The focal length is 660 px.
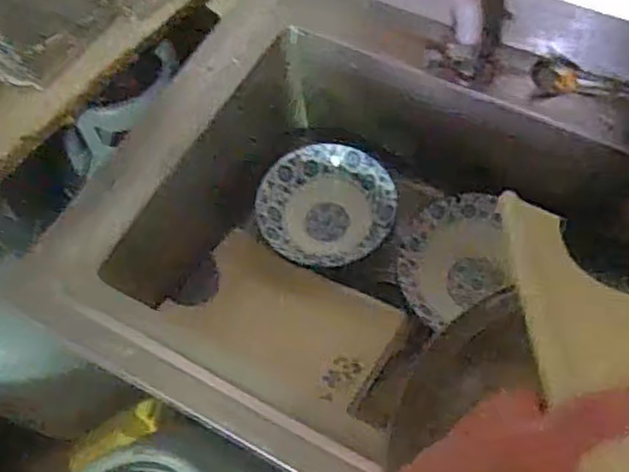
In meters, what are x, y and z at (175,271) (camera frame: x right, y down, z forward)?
(-0.175, 0.045, 0.836)

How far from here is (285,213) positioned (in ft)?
3.10

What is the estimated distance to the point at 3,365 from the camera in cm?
105.4

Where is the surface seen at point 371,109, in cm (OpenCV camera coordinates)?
(8.0, -17.9, 93.1)

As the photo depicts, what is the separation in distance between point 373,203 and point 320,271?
0.419ft

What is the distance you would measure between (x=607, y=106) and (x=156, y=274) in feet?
1.90

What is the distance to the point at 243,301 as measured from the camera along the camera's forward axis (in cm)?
87.8

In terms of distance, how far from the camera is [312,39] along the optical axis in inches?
35.54

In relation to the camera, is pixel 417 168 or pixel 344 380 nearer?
pixel 344 380

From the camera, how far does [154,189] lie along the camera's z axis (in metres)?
0.77

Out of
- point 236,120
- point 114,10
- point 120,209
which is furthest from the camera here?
point 114,10

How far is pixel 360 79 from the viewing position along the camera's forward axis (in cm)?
91.5

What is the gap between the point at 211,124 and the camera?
2.645 feet

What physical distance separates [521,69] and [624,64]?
0.12 metres

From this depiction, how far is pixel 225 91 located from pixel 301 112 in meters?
0.18

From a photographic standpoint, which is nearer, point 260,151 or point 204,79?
point 204,79

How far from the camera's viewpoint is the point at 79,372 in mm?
1153

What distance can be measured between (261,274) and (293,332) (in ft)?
0.30

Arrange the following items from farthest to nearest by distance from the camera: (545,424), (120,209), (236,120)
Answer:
1. (236,120)
2. (120,209)
3. (545,424)

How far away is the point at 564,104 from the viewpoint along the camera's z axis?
808 mm

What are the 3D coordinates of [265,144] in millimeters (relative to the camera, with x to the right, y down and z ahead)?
(-70, -130, 944)

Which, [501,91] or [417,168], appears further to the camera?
[417,168]

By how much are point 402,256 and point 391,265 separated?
2.0 centimetres
